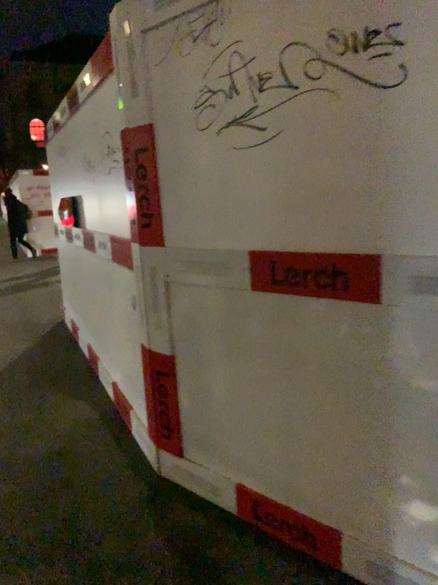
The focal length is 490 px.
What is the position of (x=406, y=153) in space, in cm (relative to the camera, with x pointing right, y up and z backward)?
(51, 36, -133)

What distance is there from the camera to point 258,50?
1613mm

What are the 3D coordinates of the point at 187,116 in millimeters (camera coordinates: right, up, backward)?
(-120, 656, -1896)

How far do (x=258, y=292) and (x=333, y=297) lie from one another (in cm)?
31

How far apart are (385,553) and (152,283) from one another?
137 cm

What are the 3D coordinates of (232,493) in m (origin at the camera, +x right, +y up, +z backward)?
(0.06, -0.88, -2.08)

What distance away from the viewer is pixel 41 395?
3475 mm

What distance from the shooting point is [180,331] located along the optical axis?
85.1 inches

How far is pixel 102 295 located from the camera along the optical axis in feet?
10.8

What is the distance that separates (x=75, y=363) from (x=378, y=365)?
3.12 meters

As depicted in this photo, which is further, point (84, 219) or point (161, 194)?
point (84, 219)

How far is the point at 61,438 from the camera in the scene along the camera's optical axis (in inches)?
111

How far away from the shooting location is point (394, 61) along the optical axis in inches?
51.5

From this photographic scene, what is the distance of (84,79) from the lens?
114 inches

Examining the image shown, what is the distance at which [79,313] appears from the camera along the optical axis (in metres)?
4.13

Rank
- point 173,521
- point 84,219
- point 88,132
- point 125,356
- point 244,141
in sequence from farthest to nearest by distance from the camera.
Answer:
point 84,219 > point 88,132 > point 125,356 > point 173,521 > point 244,141

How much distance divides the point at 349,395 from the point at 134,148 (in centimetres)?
135

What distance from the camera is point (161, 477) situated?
2.39 metres

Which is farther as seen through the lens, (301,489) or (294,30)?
(301,489)

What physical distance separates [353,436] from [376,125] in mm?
983

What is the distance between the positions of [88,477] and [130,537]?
0.54 m

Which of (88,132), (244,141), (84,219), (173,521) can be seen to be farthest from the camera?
(84,219)

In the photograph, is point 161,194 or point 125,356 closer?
point 161,194
